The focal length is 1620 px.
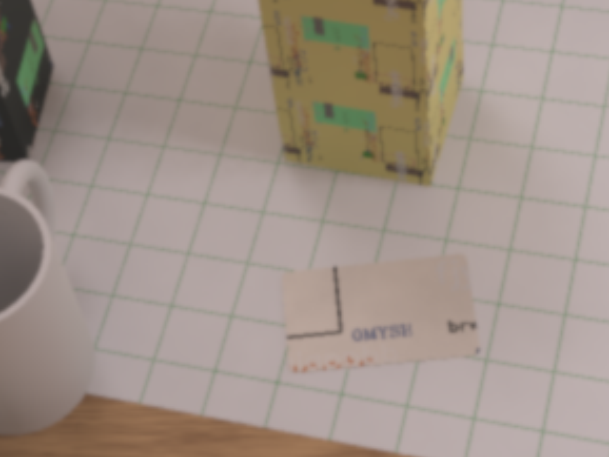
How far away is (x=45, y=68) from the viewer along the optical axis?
83.3 centimetres

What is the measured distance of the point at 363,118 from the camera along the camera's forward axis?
0.754m

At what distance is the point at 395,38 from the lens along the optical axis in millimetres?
699

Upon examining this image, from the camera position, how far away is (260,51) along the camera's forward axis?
2.763 ft

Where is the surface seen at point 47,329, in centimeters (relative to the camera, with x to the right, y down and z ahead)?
(-10.9, 4.3, 68.2)

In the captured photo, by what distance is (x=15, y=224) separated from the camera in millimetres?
706

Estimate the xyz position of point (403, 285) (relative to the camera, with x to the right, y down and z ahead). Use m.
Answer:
(0.046, 0.026, 0.757)

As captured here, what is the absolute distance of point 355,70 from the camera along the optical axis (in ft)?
2.380

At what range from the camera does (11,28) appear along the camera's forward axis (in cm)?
77.6

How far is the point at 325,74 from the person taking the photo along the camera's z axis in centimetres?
73.4

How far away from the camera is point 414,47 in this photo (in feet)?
2.298
